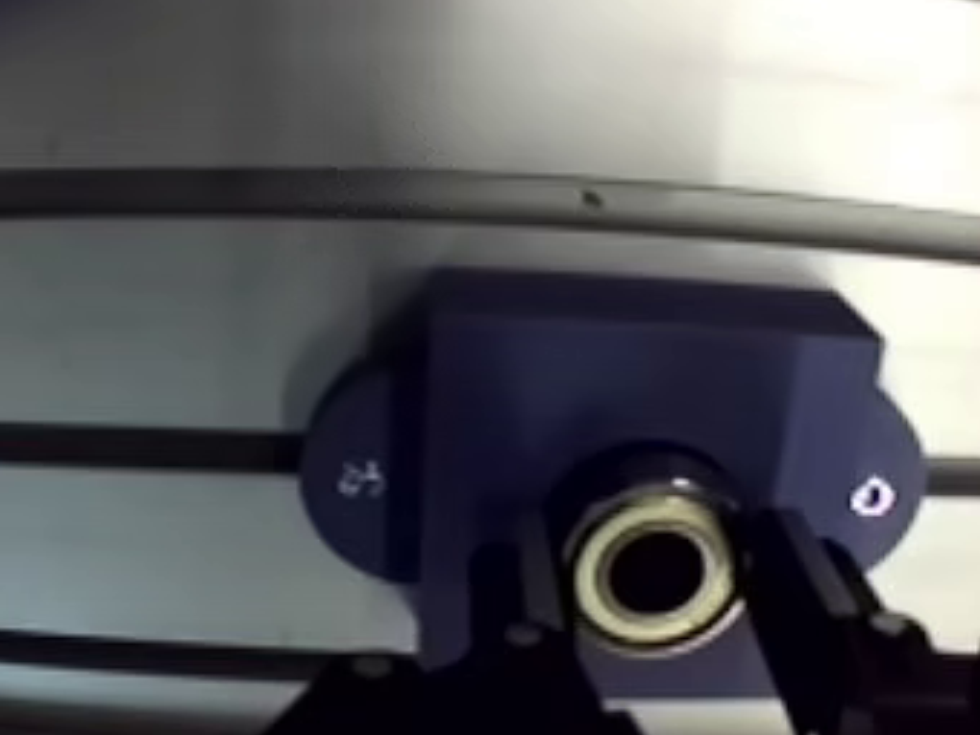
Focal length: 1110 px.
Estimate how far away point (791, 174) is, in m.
0.185
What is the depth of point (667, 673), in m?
0.199
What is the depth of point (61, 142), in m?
0.179
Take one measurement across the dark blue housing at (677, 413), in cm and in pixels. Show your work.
Real size ~ 10.3 cm
Opposite edges: (308, 498), (878, 368)
Apparent size = sqrt((878 - 308)**2 + (498 - 368)**2) = 585 px
